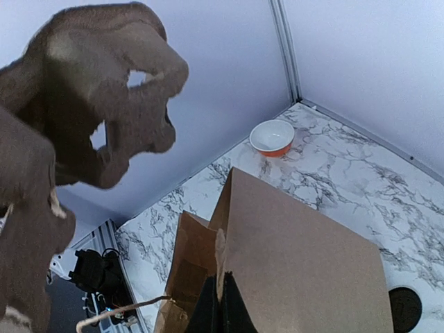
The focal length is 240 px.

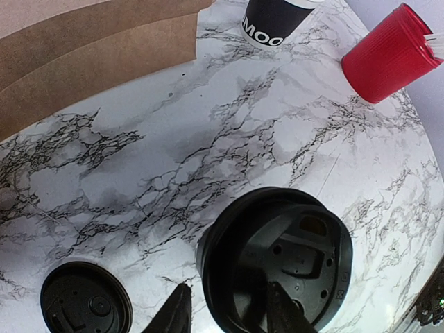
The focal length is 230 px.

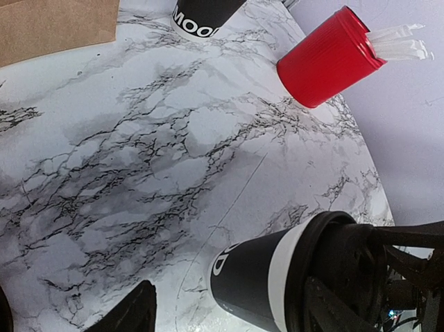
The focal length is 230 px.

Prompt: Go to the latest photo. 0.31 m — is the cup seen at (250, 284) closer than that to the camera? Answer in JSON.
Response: {"result": true}

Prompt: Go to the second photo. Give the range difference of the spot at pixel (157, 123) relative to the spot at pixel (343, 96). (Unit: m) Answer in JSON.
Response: {"result_m": -0.094}

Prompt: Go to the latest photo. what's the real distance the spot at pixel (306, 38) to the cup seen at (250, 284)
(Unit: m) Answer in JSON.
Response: {"result_m": 0.345}

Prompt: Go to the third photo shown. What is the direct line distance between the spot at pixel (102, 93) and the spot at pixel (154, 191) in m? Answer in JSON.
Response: {"result_m": 0.104}

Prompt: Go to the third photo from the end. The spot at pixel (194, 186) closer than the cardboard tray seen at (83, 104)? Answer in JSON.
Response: {"result": false}

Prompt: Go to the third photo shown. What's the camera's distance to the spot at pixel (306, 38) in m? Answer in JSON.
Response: {"result_m": 0.310}

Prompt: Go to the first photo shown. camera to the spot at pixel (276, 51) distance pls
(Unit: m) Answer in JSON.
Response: {"result_m": 0.665}

